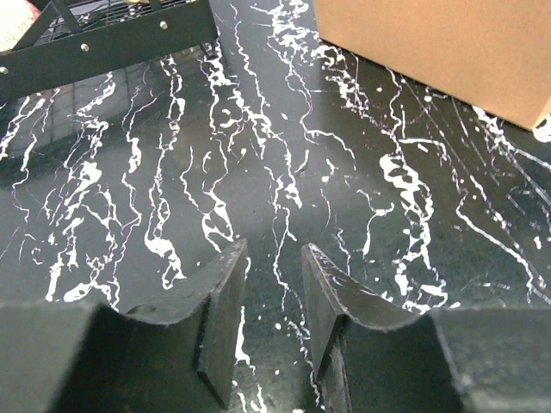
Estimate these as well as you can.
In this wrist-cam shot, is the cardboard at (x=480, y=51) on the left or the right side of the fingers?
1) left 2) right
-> 2
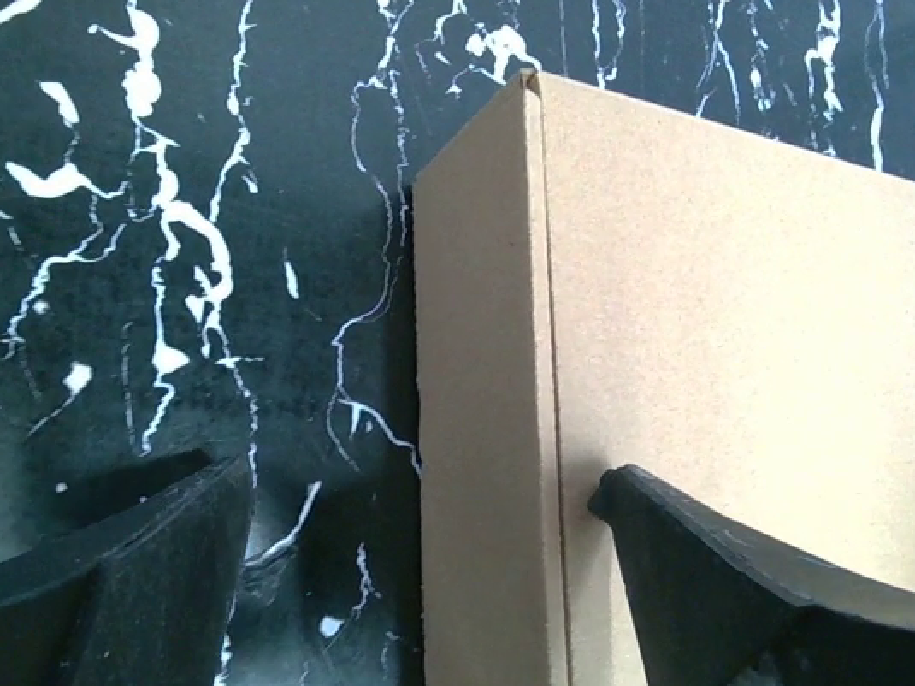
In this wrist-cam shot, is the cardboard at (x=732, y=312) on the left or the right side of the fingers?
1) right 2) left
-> 1
